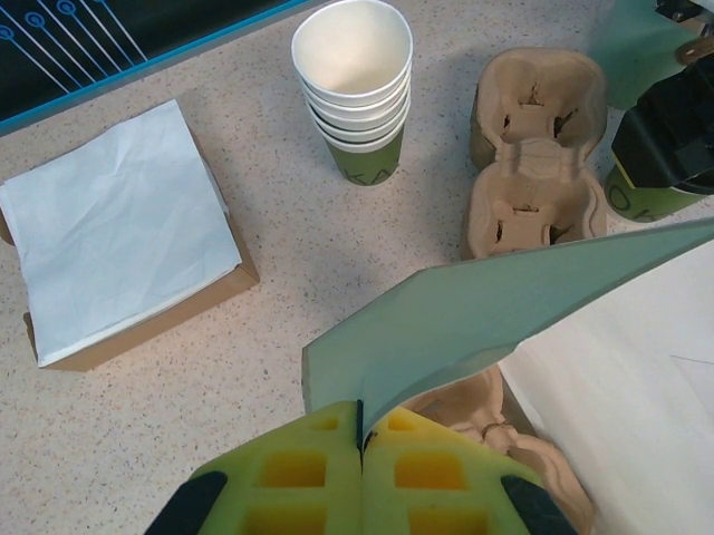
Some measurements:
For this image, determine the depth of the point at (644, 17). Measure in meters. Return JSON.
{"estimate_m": 0.379}

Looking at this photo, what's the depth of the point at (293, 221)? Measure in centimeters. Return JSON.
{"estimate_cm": 46.7}

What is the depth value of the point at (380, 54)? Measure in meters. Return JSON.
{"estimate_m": 0.339}

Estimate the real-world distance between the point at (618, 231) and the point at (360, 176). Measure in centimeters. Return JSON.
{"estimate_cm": 25.9}

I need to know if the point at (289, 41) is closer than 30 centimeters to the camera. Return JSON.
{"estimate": false}

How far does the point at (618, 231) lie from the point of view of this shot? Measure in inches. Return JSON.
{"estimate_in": 16.6}

